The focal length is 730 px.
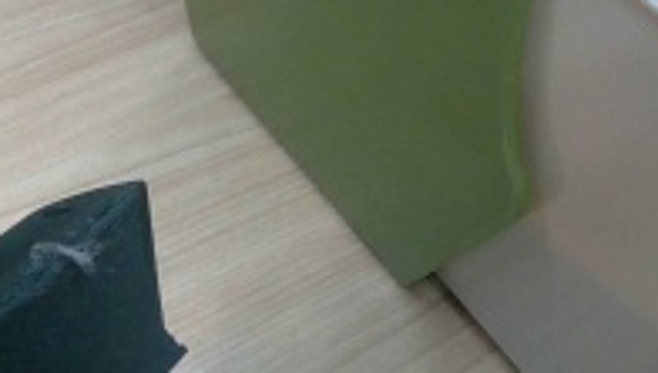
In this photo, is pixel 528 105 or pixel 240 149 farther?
pixel 240 149

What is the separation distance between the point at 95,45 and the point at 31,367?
200 mm

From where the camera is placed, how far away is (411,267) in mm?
182

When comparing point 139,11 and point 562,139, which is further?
point 139,11

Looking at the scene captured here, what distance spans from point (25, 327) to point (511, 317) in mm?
115

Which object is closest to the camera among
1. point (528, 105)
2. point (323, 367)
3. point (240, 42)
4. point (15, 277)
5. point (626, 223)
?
point (15, 277)

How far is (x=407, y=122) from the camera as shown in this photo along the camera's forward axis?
0.147m

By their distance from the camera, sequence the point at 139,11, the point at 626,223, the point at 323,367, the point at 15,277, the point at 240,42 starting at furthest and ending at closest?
the point at 139,11 → the point at 240,42 → the point at 323,367 → the point at 626,223 → the point at 15,277

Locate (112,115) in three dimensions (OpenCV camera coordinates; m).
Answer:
(-0.065, -0.022, 0.236)

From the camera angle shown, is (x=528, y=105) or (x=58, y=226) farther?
(x=528, y=105)

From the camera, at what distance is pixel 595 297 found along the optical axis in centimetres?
11.6

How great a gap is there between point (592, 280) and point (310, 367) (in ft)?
0.285

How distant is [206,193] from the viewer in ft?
0.710

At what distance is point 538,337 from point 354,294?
55 mm

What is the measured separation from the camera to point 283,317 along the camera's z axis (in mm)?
191

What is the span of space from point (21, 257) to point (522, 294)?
0.342 feet

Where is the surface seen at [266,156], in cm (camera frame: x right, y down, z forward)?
(-1.8, -0.9, 22.5)

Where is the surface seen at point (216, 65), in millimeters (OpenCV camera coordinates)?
(-35, -39, 243)

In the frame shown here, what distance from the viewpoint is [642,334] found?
0.107 meters

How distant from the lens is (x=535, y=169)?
0.410 ft

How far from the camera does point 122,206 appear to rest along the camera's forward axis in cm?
8.8

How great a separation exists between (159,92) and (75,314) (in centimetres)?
17.1

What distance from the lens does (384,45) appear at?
0.142m
